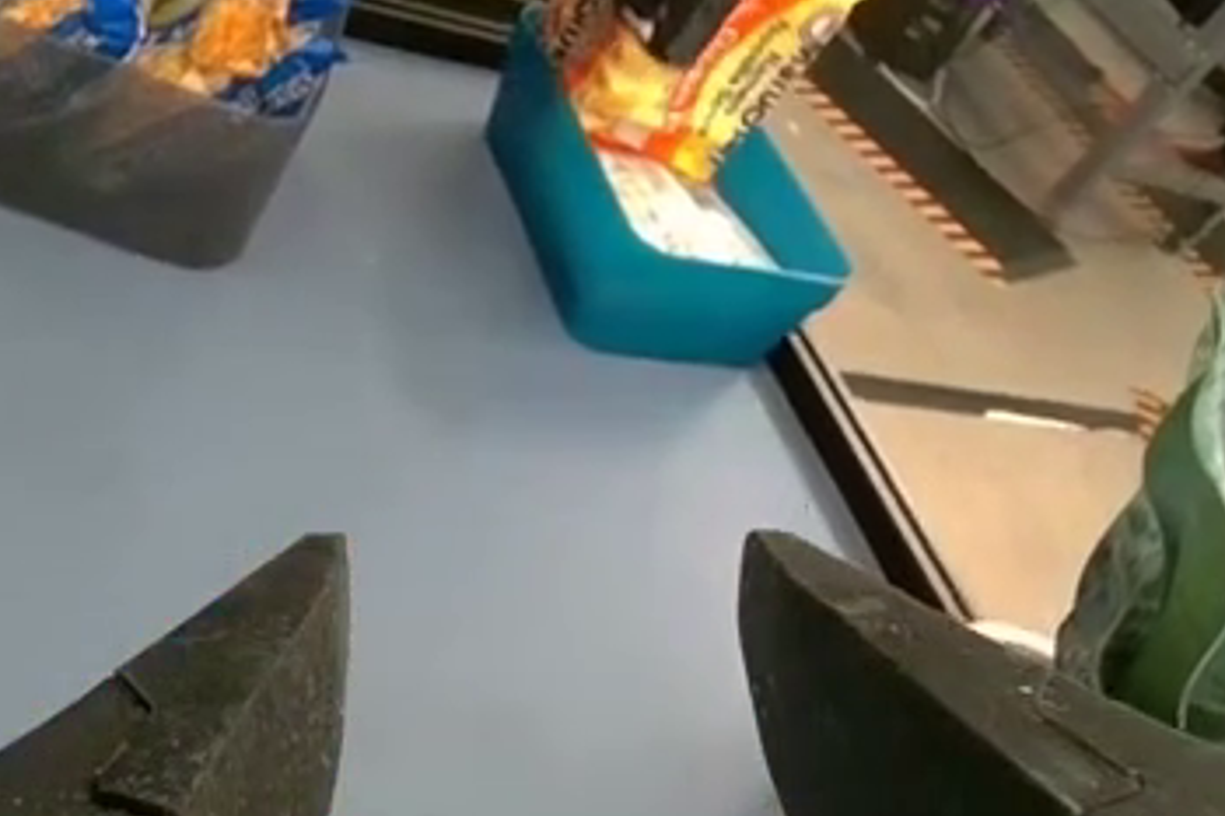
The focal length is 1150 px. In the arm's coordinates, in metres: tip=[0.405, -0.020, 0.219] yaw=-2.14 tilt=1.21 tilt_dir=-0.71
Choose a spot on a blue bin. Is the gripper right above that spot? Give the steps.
Blue bin: at (666, 271)
Where the gripper would land: below the image
Offset right in the image ~ 0.137 m
Offset up in the image ~ 0.315 m
Image right, in the arm's axes = (cos(yaw), sin(yaw)) = (cos(-2.14), sin(-2.14)) = (-0.539, -0.842)
Image up, in the arm's axes = (-sin(yaw), cos(yaw)) = (0.842, -0.539)
Move = offset right * image right + offset up * image up = 0.137 * (-0.539, -0.842) + 0.315 * (0.842, -0.539) = (0.191, -0.285) m
Target = tip + move = (0.405, -0.020) + (0.191, -0.285) = (0.596, -0.305) m
Length of the move = sqrt(0.191**2 + (-0.285)**2) = 0.343 m
Lined up (within 0.02 m)? 0.343 >= 0.02, so no
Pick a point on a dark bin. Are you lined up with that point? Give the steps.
Dark bin: at (22, 110)
Where the gripper would land: below the image
Offset right in the image ~ -0.113 m
Offset up in the image ~ 0.288 m
Image right, in the arm's axes = (cos(yaw), sin(yaw)) = (cos(-2.14), sin(-2.14)) = (-0.539, -0.842)
Image up, in the arm's axes = (-sin(yaw), cos(yaw)) = (0.842, -0.539)
Move = offset right * image right + offset up * image up = -0.113 * (-0.539, -0.842) + 0.288 * (0.842, -0.539) = (0.303, -0.060) m
Target = tip + move = (0.405, -0.020) + (0.303, -0.060) = (0.708, -0.080) m
Length of the move = sqrt(0.303**2 + (-0.060)**2) = 0.309 m
Lined up (within 0.02 m)? 0.309 >= 0.02, so no
